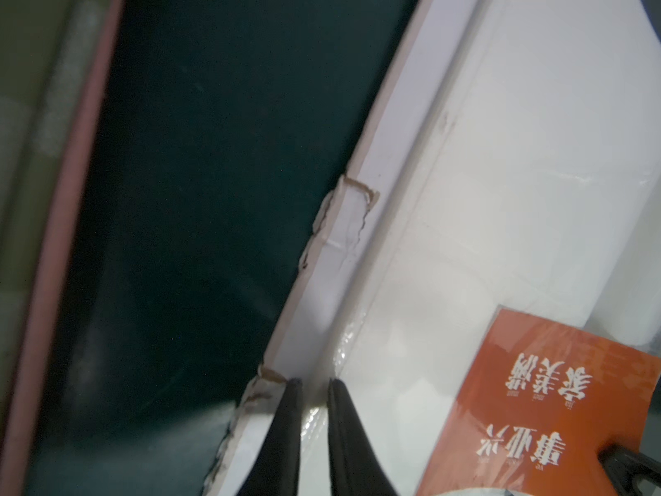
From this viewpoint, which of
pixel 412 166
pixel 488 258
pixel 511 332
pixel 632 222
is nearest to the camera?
pixel 412 166

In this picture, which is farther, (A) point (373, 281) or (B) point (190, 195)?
(A) point (373, 281)

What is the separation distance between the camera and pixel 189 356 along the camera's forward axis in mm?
76

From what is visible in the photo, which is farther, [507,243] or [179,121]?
[507,243]

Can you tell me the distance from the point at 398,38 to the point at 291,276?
2.81 inches

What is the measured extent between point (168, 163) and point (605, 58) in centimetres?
16.3

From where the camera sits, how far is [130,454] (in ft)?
0.249

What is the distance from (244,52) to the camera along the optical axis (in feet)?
0.206

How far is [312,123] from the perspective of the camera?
7.5 centimetres

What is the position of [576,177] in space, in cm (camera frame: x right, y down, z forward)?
(10.8, -2.9, 12.5)

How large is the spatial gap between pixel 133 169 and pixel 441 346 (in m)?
0.125

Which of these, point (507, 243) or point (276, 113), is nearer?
point (276, 113)

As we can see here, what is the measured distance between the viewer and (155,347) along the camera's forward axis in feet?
0.235

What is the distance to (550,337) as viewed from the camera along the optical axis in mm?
157

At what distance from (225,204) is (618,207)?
0.644 ft

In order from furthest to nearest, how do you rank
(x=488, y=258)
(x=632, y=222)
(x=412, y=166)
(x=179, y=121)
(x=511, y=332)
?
(x=632, y=222), (x=511, y=332), (x=488, y=258), (x=412, y=166), (x=179, y=121)

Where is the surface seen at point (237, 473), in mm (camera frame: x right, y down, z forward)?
(-31, 69, 91)

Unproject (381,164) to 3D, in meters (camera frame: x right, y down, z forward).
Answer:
(0.016, -0.025, 0.087)

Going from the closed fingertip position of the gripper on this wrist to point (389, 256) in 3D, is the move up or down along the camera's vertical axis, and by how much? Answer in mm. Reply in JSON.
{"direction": "up", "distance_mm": 46}

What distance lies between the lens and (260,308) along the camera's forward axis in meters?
0.082

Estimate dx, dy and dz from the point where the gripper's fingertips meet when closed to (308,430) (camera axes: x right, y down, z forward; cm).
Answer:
(-0.4, 1.1, 0.1)

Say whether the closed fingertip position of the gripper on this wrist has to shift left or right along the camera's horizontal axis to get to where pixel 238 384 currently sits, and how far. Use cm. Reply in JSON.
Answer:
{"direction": "left", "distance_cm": 2.4}

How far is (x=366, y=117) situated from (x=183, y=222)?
58 millimetres

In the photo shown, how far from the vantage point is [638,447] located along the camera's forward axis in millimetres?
165

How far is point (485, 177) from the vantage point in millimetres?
102

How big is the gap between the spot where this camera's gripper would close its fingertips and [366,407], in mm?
28
